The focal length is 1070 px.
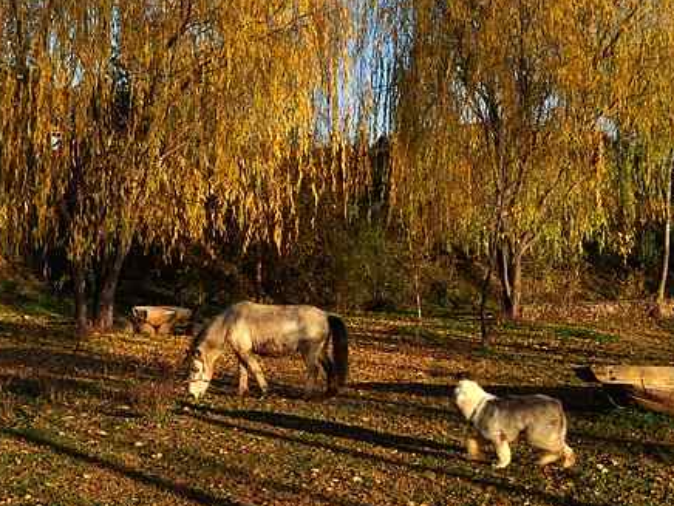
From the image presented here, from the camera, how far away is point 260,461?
10184mm

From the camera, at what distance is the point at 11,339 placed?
17784mm

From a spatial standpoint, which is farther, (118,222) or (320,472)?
(118,222)

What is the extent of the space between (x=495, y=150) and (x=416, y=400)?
9302 mm

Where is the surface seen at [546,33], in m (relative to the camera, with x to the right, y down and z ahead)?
(4.10, -4.30, 20.73)

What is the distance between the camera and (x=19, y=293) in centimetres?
2504

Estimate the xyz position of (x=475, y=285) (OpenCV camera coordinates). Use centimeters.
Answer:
(413, 97, 3176)

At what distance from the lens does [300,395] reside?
13720 millimetres

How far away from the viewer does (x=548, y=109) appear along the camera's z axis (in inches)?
846

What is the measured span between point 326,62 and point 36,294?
1090 centimetres

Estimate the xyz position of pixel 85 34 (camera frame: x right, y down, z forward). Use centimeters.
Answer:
(-369, -324, 1661)

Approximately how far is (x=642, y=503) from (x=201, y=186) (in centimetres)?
999

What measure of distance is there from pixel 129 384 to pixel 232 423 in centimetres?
241

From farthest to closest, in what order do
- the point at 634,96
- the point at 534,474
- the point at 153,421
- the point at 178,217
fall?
the point at 634,96
the point at 178,217
the point at 153,421
the point at 534,474

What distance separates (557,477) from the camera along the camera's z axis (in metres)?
9.66

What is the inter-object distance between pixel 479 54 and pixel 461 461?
1269 cm

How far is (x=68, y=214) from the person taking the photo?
1767cm

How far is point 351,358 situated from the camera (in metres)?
17.4

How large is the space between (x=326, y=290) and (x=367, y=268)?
3.75 feet

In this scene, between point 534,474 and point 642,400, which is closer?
point 534,474

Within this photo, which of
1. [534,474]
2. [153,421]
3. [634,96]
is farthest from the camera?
[634,96]

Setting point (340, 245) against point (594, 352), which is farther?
point (340, 245)

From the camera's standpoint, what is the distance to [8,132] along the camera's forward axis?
16.8 m
